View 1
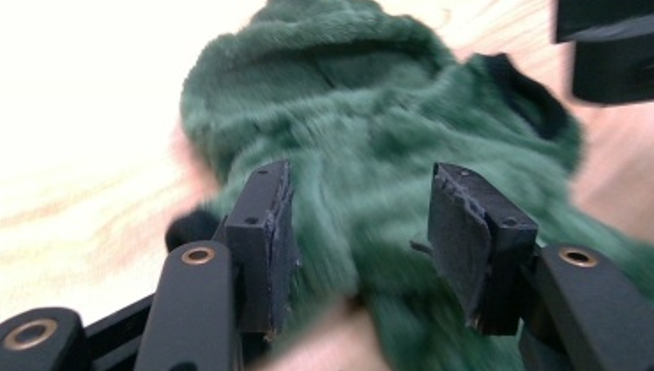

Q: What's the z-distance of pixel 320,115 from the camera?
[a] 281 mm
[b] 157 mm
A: b
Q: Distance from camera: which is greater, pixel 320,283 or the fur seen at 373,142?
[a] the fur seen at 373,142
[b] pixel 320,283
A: a
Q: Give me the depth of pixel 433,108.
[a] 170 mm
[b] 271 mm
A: a
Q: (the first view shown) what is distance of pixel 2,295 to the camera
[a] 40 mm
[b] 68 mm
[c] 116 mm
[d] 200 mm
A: c
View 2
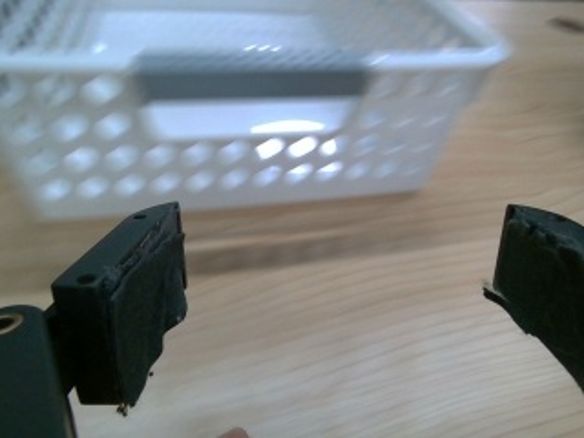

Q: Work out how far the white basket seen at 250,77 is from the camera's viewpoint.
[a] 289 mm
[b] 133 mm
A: b
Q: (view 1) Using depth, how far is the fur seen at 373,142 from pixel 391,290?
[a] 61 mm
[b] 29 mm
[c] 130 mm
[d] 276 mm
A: a
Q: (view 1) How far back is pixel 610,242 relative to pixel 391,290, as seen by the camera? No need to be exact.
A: 21 mm
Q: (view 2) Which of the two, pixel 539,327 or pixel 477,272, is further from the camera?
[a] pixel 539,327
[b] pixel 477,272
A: b
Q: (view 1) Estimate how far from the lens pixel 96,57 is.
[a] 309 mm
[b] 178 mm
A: b
